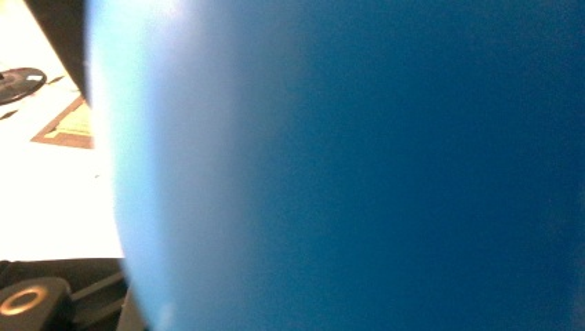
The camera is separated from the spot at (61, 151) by 1.43m.
